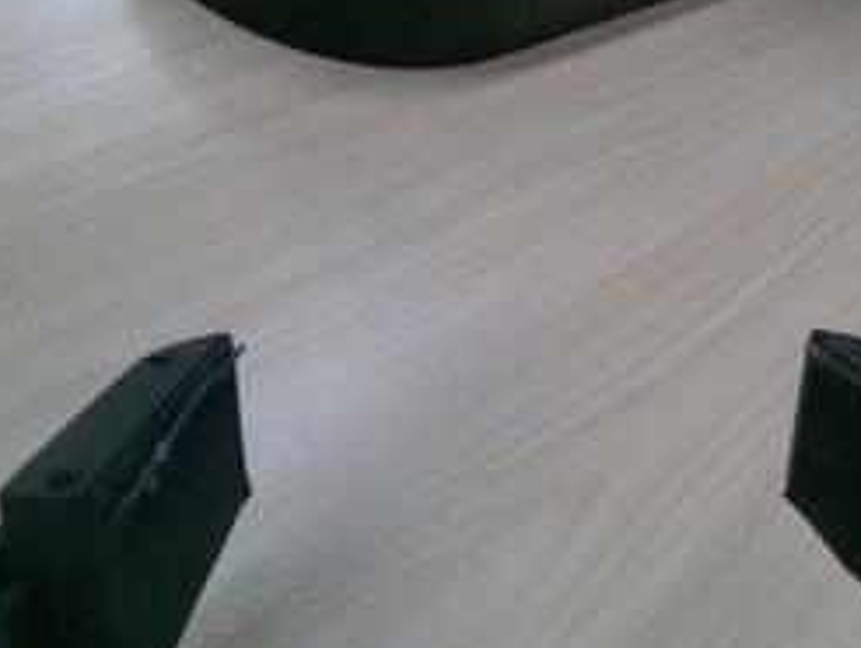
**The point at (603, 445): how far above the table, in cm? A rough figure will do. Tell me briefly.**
It's 0 centimetres up.

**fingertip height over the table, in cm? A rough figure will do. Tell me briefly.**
The drop is 5 centimetres.

